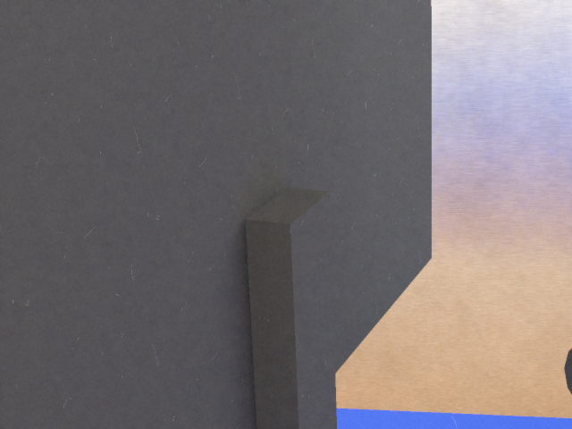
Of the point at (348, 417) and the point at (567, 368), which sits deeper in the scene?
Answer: the point at (348, 417)
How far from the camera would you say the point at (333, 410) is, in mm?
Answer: 695 millimetres
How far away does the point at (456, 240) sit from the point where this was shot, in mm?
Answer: 1314 millimetres
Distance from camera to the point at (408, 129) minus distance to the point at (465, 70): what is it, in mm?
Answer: -384 millimetres
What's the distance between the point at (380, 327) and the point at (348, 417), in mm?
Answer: 376 millimetres
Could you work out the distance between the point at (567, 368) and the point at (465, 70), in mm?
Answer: 542 millimetres
